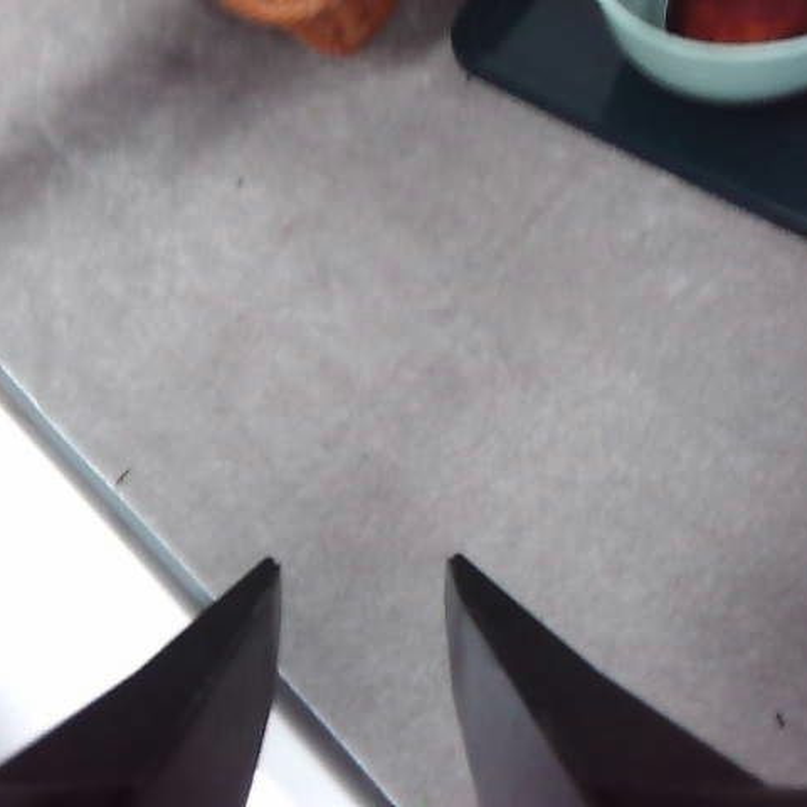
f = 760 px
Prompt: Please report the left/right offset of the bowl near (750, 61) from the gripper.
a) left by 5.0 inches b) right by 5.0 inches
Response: b

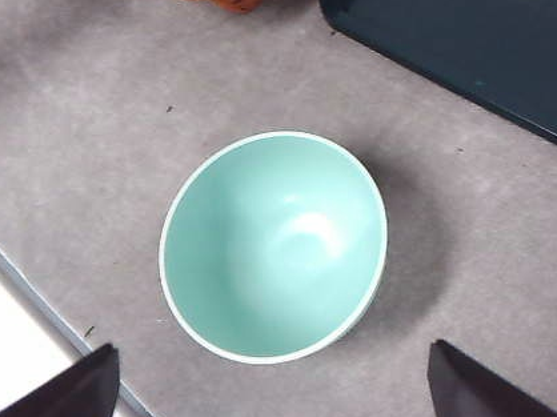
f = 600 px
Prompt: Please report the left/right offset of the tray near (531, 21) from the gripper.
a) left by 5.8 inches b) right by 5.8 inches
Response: b

